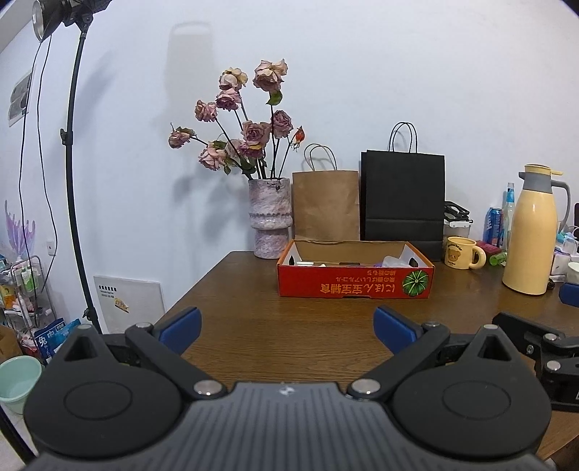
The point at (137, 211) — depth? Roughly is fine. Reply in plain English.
About 964 mm.

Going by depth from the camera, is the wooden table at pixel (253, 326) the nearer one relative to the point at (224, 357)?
no

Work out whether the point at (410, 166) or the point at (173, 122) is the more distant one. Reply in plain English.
the point at (173, 122)

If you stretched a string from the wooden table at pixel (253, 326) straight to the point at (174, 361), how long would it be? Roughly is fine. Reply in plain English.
My estimate is 395 mm.

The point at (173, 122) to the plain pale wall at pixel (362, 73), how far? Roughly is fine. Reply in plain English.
Somewhere around 689 mm.

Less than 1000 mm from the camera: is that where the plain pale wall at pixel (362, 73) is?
yes

